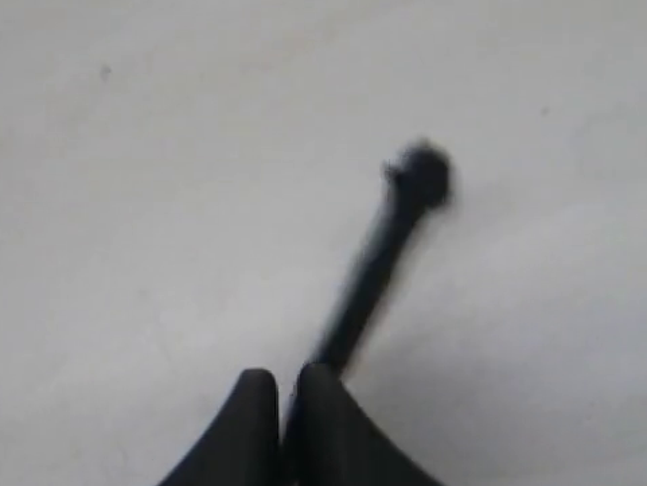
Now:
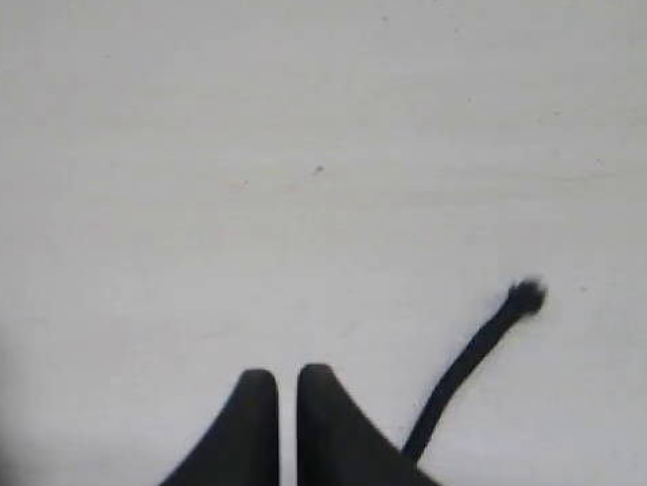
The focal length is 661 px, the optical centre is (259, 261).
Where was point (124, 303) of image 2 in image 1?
out of view
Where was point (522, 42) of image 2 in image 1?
out of view
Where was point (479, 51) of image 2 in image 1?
out of view
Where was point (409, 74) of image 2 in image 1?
out of view
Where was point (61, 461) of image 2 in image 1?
out of view
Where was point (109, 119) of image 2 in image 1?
out of view
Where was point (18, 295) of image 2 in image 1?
out of view
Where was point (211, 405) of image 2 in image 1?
out of view
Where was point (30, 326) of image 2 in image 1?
out of view
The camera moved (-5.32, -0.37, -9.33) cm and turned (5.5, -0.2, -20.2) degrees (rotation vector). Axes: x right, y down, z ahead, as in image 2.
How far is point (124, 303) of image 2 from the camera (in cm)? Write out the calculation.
Same point in image 1: out of view, so can't triangulate
Depth ≈ 26.9 cm
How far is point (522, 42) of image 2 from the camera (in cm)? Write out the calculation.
Same point in image 1: out of view, so can't triangulate
Depth ≈ 28.7 cm
